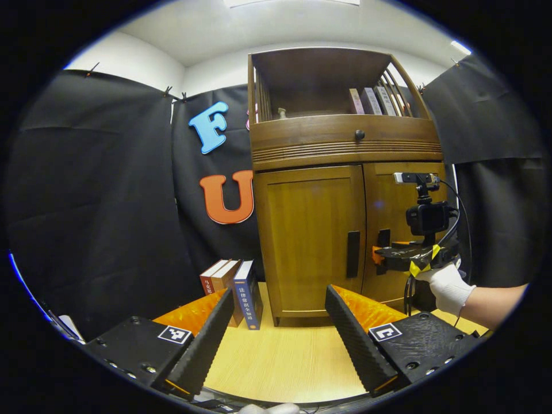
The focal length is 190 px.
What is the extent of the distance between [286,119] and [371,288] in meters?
0.579

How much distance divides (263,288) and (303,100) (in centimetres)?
100.9

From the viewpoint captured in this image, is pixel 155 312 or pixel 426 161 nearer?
pixel 426 161

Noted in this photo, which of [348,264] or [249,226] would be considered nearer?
[348,264]

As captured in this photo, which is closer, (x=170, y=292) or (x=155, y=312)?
(x=155, y=312)

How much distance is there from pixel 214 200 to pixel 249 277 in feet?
1.824

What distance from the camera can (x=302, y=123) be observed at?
408 mm

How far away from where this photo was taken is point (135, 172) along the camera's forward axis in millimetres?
651

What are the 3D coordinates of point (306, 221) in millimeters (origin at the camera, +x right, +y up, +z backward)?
(74, -40, -435)

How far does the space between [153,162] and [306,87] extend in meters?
0.839

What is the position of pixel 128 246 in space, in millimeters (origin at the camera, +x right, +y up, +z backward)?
(-632, -186, -582)

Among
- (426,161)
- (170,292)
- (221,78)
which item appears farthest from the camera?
(221,78)

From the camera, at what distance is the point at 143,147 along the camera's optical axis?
0.683 metres

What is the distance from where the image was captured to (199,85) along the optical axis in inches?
34.57

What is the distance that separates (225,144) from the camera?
0.897 metres

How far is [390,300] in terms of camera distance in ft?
1.423

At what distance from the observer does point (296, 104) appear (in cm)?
71.4

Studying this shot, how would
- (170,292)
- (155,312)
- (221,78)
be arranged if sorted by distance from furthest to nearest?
(221,78)
(170,292)
(155,312)

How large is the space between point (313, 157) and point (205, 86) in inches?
40.64

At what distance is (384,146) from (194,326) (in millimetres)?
502

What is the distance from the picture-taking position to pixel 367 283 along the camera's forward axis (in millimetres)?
432

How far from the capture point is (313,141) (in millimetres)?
407

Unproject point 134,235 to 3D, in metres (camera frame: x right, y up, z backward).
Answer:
(-0.622, -0.137, -0.621)
